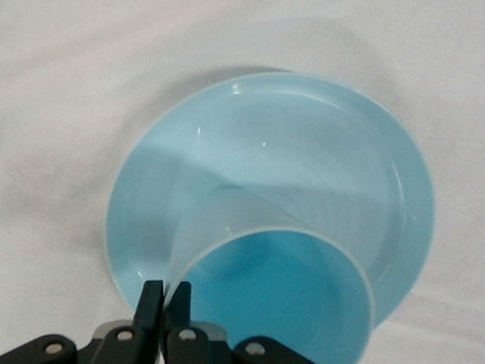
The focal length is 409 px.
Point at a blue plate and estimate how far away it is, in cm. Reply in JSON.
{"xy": [273, 152], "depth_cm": 22.9}
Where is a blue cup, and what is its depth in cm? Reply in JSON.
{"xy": [283, 300], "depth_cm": 21.2}
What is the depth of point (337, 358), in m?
0.17
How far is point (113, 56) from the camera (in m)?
0.21
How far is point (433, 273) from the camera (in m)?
0.26
